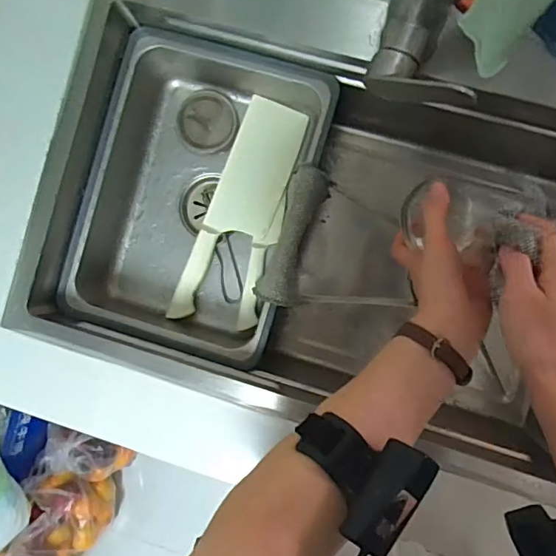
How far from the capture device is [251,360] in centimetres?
59.1

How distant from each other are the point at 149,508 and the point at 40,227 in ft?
4.805

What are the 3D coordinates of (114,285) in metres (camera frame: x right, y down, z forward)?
(-0.225, 0.011, 0.699)

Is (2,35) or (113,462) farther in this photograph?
(113,462)

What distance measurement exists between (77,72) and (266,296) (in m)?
0.327

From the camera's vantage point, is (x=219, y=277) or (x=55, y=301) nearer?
(x=55, y=301)

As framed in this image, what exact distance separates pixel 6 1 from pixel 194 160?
10.93 inches

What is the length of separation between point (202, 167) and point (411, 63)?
32.7 centimetres

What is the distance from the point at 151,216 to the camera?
704mm

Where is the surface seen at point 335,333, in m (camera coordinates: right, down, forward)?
(0.084, 0.081, 0.739)

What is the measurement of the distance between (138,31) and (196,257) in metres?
0.281

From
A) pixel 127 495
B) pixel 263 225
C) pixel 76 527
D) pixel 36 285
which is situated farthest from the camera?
pixel 127 495

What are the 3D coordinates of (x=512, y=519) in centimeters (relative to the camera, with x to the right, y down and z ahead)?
(17.6, 18.1, 37.2)

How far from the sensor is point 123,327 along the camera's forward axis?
0.621 metres

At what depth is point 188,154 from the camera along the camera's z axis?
0.694 metres

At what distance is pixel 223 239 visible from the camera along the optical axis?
68.5cm

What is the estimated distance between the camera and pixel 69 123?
1.913 feet

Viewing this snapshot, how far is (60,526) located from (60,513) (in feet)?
0.182

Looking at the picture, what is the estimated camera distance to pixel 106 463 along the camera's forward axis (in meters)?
1.411

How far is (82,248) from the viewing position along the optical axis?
642mm

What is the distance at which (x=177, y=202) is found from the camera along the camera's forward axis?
706mm

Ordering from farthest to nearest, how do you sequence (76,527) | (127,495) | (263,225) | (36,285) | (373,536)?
(127,495), (76,527), (263,225), (36,285), (373,536)

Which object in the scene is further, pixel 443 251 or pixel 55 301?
pixel 55 301
